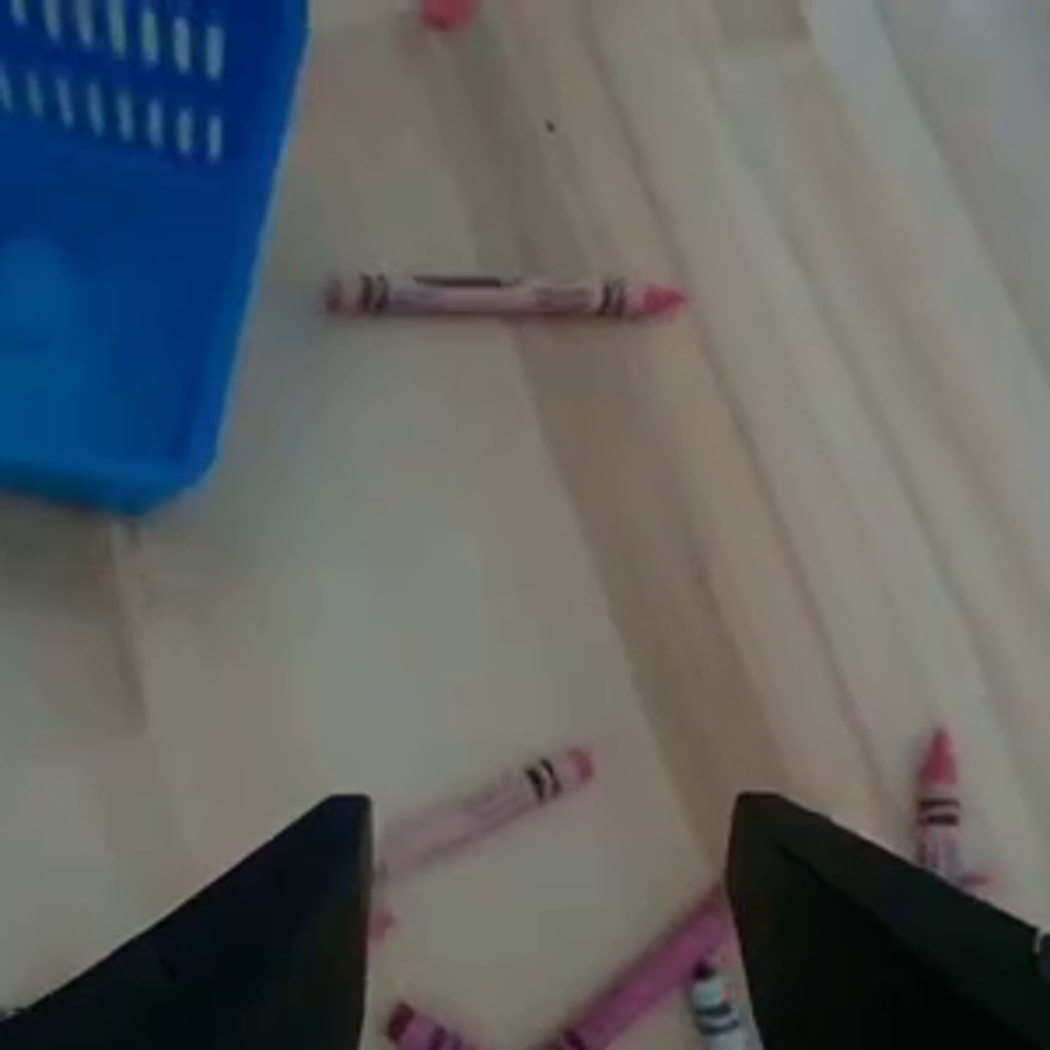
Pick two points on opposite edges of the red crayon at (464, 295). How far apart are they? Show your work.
True span ~ 9.2 cm
Endpoints: (327, 292), (683, 300)
Apparent span = sqrt((683 - 327)**2 + (300 - 292)**2) = 356 px
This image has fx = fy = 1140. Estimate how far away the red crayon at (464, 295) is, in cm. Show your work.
Distance from the camera = focal length * true span / apparent span = 1140 * 9.2 / 356 = 29.5 cm
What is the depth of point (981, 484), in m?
0.301
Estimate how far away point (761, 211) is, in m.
0.307
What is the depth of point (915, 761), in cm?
28.1
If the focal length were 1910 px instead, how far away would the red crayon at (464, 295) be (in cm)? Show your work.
Distance from the camera = focal length * true span / apparent span = 1910 * 9.2 / 356 = 49.4 cm
